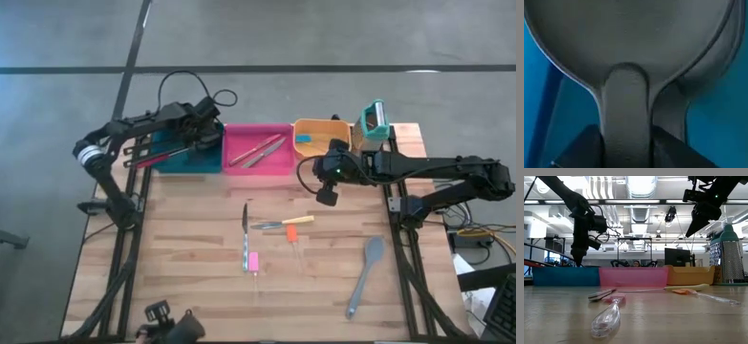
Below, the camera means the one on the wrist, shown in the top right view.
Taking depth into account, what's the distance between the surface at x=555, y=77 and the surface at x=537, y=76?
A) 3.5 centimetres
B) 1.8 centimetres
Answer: B)
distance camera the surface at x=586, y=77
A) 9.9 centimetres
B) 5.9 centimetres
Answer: A)
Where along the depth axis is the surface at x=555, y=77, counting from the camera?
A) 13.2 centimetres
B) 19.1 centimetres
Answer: B)
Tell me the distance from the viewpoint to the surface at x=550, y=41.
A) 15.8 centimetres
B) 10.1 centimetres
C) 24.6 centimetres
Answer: B)
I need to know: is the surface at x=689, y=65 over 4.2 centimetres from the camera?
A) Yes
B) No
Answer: A)
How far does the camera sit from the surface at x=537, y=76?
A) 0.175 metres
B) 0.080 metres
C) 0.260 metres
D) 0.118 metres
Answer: A)
